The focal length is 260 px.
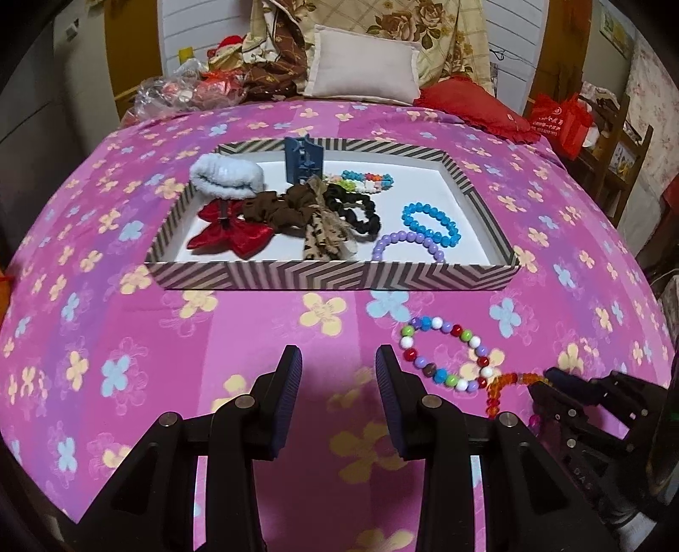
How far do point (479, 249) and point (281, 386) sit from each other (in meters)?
0.252

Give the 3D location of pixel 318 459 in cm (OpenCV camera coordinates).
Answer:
(-1.3, 10.9, 13.7)

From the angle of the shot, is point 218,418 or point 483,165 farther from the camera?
point 483,165

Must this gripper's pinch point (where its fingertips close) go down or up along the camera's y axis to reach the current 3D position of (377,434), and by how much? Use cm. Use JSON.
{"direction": "down", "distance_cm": 6.2}

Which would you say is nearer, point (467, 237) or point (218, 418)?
point (218, 418)

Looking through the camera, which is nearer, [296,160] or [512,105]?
[296,160]

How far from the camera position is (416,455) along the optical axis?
64 millimetres

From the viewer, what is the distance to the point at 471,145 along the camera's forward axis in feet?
1.504

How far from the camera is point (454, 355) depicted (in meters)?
0.183

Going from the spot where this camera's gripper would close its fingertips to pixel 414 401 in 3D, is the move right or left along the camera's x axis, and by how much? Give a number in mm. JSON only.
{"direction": "right", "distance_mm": 26}

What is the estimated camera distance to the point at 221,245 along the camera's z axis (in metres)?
0.231

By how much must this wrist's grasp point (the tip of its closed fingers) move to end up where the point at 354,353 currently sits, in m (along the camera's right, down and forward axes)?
(0.011, 0.014, 0.052)

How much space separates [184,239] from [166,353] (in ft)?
0.408

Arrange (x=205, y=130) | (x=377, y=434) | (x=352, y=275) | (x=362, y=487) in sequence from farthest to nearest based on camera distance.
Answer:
(x=205, y=130)
(x=352, y=275)
(x=377, y=434)
(x=362, y=487)

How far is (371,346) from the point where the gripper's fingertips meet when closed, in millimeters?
61

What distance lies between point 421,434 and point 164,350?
19.4 centimetres

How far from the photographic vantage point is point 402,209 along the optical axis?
28.2 cm

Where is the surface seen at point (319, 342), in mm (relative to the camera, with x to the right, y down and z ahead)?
(-15, 42, 185)

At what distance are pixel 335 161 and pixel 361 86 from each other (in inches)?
23.83

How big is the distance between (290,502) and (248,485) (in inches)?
4.42

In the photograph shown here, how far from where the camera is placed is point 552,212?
1.104ft

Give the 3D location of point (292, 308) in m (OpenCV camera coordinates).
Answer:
(-0.037, 0.018, 0.201)

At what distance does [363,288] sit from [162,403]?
0.601 ft

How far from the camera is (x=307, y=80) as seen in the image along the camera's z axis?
69.4 cm

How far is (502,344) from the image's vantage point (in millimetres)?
189

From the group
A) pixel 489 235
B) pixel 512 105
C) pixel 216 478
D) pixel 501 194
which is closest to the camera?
pixel 216 478

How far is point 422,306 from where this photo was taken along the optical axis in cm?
20.9
